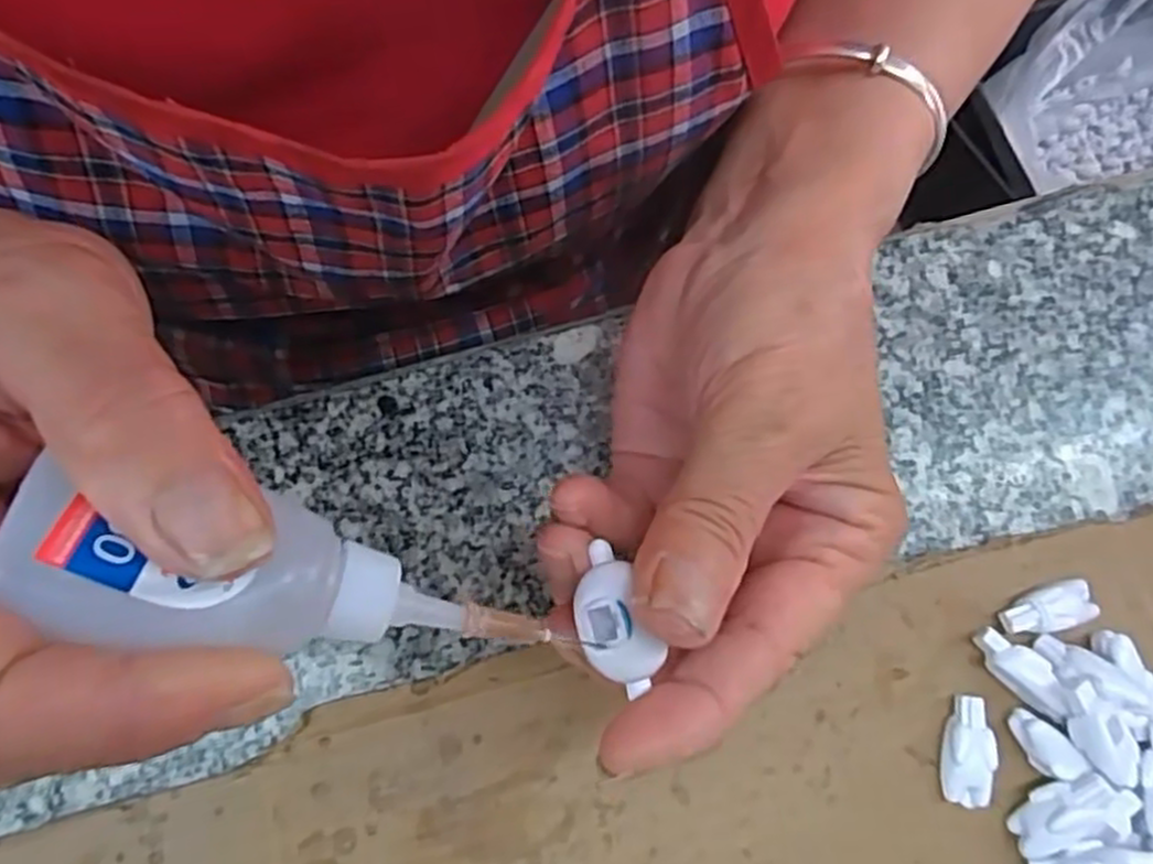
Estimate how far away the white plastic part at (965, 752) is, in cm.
22.7
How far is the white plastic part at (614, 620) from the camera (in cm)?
17.0
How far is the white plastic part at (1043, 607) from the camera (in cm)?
23.7
